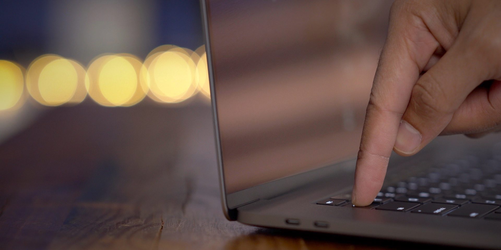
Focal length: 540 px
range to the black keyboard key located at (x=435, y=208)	0.239 metres
